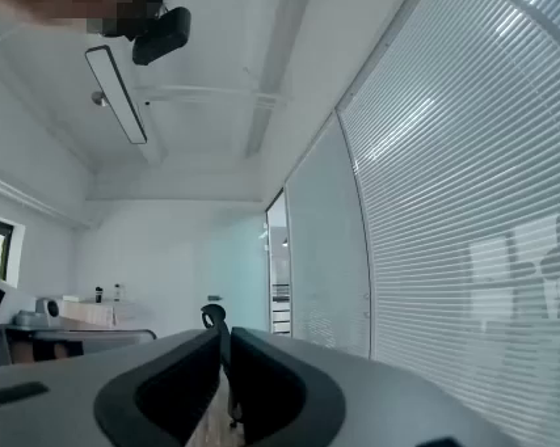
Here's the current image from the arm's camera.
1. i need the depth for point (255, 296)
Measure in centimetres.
277.0 cm.
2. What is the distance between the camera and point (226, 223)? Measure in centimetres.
296.8 cm.
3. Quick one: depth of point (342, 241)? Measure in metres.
1.307 m.
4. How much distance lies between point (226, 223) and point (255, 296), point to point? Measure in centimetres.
119.8 cm.
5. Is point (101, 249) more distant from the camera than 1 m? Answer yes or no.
Yes.
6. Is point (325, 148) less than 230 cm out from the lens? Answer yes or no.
Yes.
